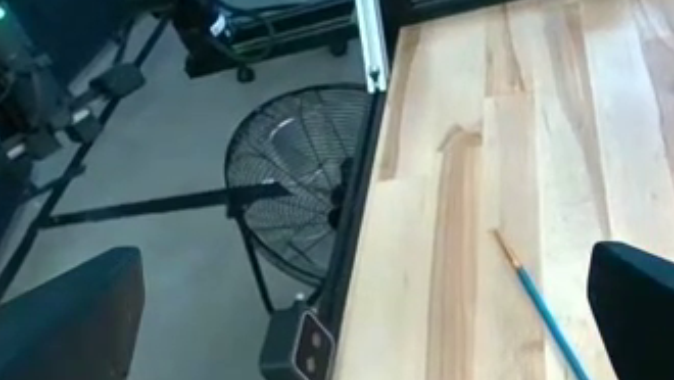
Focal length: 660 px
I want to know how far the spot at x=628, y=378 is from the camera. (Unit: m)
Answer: The camera is separated from the spot at x=628, y=378 by 0.100m.
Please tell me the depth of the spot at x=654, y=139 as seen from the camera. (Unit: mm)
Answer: Relative to the camera, the spot at x=654, y=139 sits at a depth of 496mm.
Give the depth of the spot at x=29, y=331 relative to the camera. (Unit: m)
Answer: The spot at x=29, y=331 is at a depth of 0.074m.
